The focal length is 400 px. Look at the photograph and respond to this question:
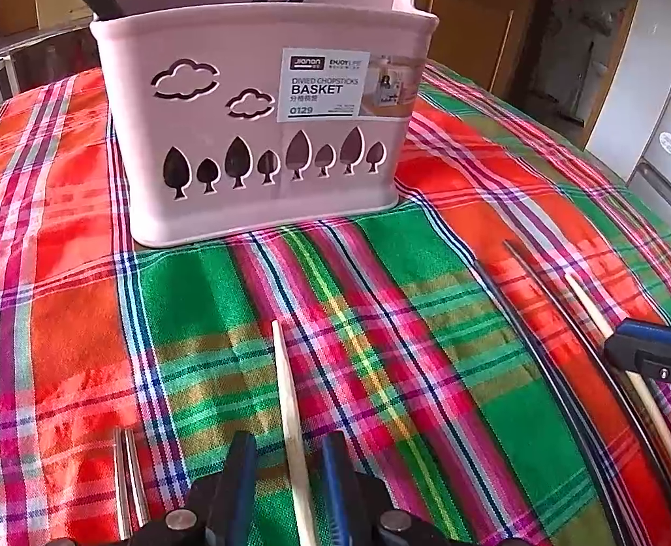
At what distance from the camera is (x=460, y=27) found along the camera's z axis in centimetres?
129.3

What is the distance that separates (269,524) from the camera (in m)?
0.101

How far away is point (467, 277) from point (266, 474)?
0.133 metres

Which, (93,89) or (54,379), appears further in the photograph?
(93,89)

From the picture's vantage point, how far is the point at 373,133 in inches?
7.53

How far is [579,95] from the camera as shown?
10.318ft

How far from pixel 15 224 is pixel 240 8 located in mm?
171

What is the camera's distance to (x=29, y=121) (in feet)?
0.948

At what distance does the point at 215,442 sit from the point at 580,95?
431.3 centimetres

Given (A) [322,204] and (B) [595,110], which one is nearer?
(A) [322,204]

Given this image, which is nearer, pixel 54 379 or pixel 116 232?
pixel 54 379

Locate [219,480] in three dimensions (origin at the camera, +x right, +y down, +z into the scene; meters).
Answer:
(-0.028, 0.050, 0.084)

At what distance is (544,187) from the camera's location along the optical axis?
0.281 meters

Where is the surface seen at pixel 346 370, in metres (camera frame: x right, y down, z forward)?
(0.004, 0.036, 0.145)

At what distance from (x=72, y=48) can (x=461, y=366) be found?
1.428 metres

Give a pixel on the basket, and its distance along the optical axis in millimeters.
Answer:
(258, 132), 167 millimeters

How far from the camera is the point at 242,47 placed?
135 millimetres

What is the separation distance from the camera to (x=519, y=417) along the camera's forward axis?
142mm
